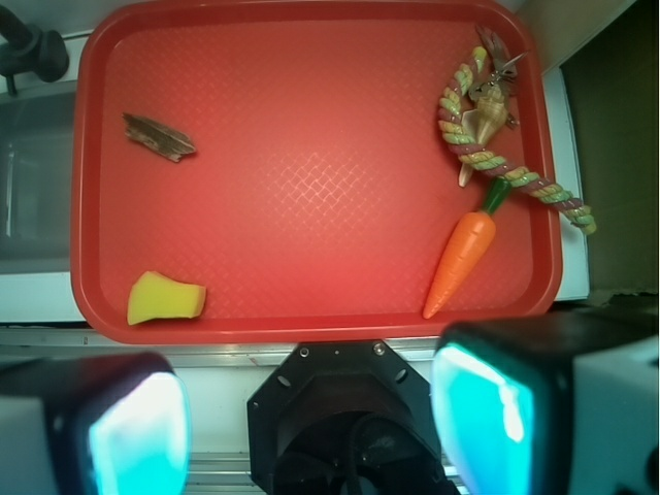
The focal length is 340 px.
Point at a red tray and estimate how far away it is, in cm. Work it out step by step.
Pixel: (308, 41)
Endpoints: (73, 172), (552, 172)
Size in the image = 552 − 73 = 479 px
Real size ≈ 40.7 cm
Distance from the camera = focal length × real size ÷ size in the image = 340 × 40.7 ÷ 479 = 28.9 cm
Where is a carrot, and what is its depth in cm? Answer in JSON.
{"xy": [462, 262], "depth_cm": 26.8}
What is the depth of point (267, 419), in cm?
26.5
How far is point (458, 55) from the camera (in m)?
0.300
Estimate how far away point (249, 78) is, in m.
0.298
